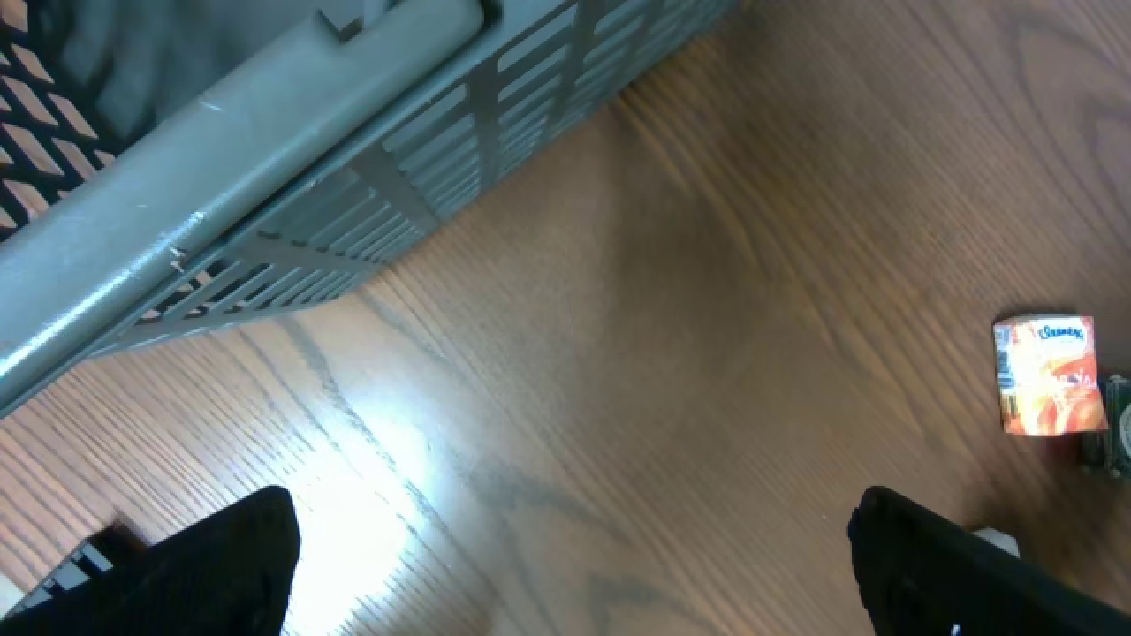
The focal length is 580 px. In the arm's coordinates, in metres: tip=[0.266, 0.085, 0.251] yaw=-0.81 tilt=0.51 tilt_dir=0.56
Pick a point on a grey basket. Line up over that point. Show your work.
Grey basket: at (292, 170)
Going straight down, the gripper lands at: (520, 392)
Gap right in the picture ≈ -0.053 m
Gap up in the picture ≈ 0.064 m
Picture right, in the arm's axes = (cos(yaw), sin(yaw)) = (cos(-0.81), sin(-0.81)) = (0.689, -0.724)
Picture up, in the arm's axes = (-sin(yaw), cos(yaw)) = (0.724, 0.689)
Move = gap right × picture right + gap up × picture up = -0.053 × (0.689, -0.724) + 0.064 × (0.724, 0.689) = (0.010, 0.082) m
Target = tip + move = (0.266, 0.085) + (0.010, 0.082) = (0.276, 0.167) m
Distance to move = √(0.010² + 0.082²) = 0.083 m
Lined up already (within 0.02 m)? 0.083 ≥ 0.02, so no
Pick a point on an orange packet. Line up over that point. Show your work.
Orange packet: at (1047, 343)
Going straight down, the gripper lands at: (520, 392)
Gap right in the picture ≈ 0.326 m
Gap up in the picture ≈ 0.033 m
Picture right, in the arm's axes = (cos(yaw), sin(yaw)) = (cos(-0.81), sin(-0.81)) = (0.689, -0.724)
Picture up, in the arm's axes = (-sin(yaw), cos(yaw)) = (0.724, 0.689)
Move = gap right × picture right + gap up × picture up = 0.326 × (0.689, -0.724) + 0.033 × (0.724, 0.689) = (0.249, -0.213) m
Target = tip + move = (0.266, 0.085) + (0.249, -0.213) = (0.515, -0.128) m
Distance to move = √(0.249² + (-0.213)²) = 0.328 m
Lined up already (within 0.02 m)? 0.328 ≥ 0.02, so no
